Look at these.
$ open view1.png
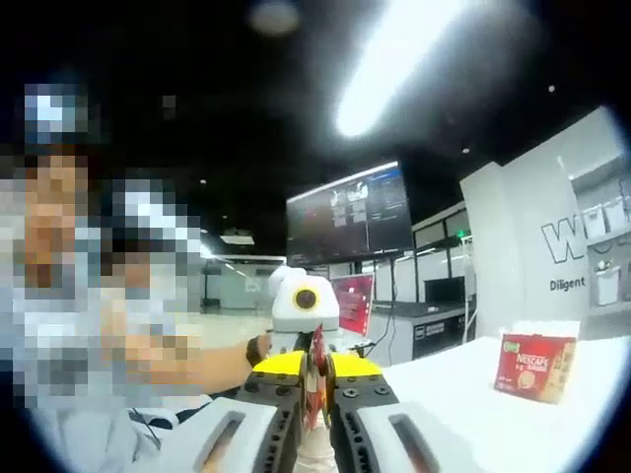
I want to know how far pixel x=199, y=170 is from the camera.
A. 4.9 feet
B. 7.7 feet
B. 7.7 feet
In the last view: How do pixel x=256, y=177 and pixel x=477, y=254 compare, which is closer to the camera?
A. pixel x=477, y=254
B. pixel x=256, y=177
A. pixel x=477, y=254
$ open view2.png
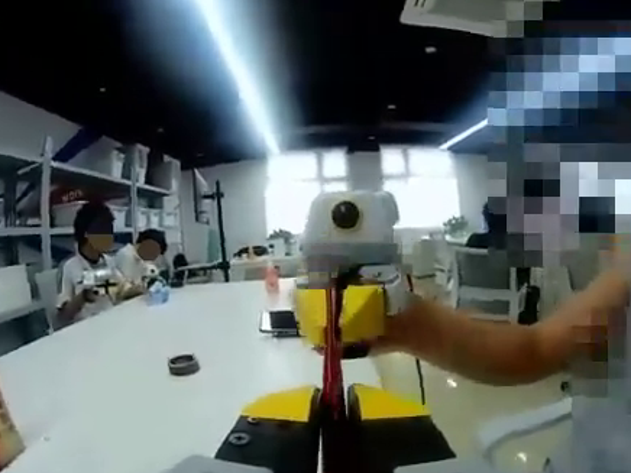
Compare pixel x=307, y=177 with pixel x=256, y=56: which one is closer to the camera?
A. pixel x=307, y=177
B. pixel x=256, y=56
B. pixel x=256, y=56
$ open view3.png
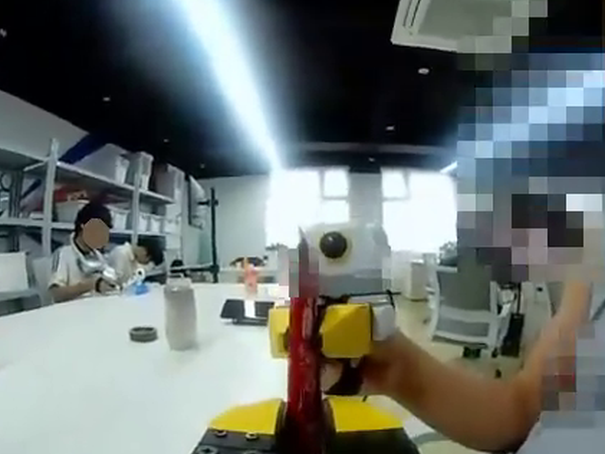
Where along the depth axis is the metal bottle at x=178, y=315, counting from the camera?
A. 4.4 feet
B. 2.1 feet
B. 2.1 feet
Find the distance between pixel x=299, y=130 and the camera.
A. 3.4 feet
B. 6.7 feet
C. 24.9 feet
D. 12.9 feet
D. 12.9 feet
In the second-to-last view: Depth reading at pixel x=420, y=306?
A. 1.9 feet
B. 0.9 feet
B. 0.9 feet
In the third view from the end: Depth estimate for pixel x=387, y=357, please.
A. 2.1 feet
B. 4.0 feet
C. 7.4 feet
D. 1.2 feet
C. 7.4 feet
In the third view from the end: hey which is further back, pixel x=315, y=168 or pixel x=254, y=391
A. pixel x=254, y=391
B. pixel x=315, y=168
B. pixel x=315, y=168
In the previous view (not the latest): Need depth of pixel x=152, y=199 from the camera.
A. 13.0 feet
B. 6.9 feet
A. 13.0 feet
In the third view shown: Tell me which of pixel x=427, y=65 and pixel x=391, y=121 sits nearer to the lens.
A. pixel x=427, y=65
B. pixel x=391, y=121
A. pixel x=427, y=65
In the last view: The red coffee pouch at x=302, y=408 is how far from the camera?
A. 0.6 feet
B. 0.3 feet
B. 0.3 feet
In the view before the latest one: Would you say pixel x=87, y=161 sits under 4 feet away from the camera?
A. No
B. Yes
A. No
